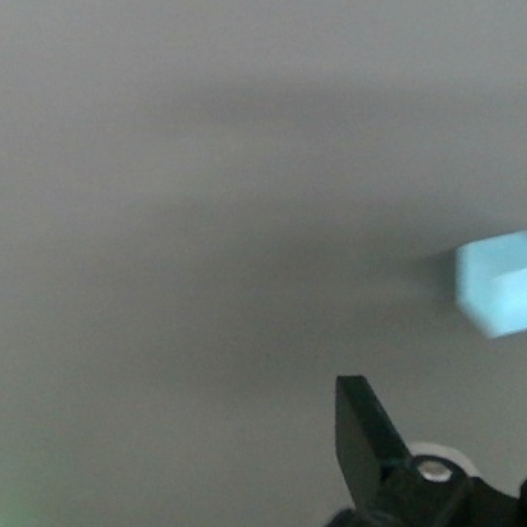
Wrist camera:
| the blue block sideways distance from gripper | 27.0 centimeters to the right. |
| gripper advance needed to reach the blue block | 33.1 centimeters. |
